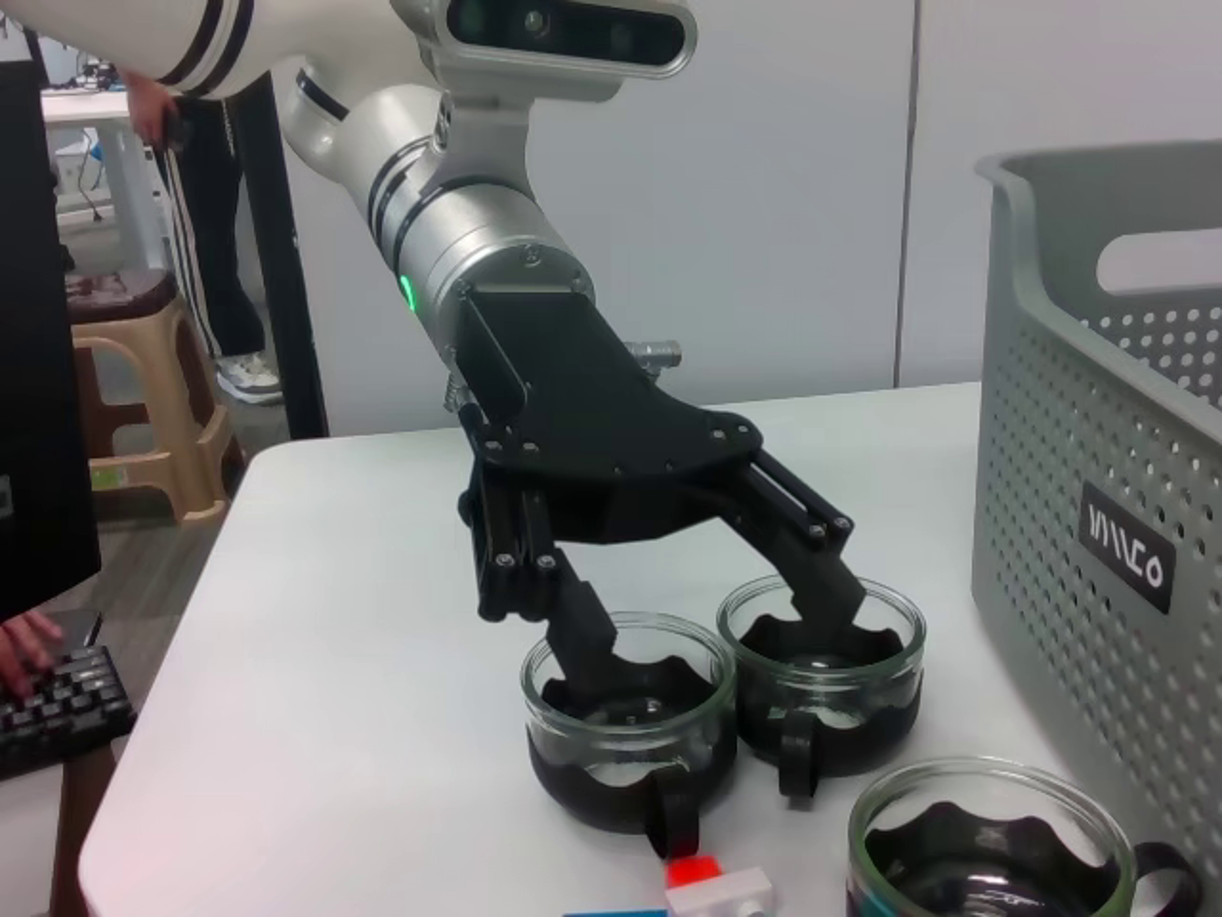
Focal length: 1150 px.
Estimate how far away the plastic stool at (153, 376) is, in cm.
243.0
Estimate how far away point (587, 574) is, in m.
0.569
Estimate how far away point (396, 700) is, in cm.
47.9
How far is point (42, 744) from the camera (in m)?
0.781
